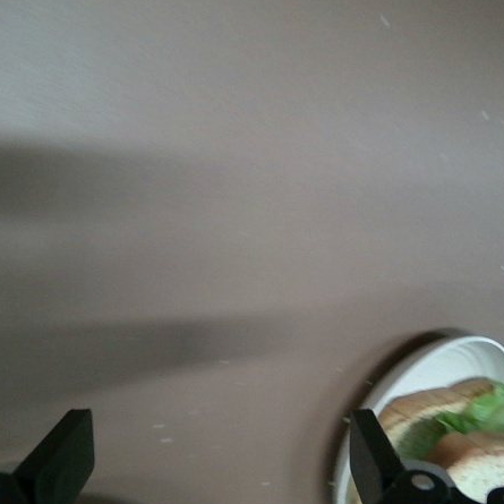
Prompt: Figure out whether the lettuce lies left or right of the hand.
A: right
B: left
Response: A

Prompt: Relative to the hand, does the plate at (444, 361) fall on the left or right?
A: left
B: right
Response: B

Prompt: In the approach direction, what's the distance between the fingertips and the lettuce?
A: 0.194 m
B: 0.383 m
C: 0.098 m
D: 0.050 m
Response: A

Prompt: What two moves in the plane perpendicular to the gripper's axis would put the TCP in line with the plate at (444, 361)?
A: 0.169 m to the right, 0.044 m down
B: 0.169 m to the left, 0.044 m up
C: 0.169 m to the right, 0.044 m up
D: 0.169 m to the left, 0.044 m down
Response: A

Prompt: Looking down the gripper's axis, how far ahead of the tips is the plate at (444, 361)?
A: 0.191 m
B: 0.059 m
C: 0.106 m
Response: A

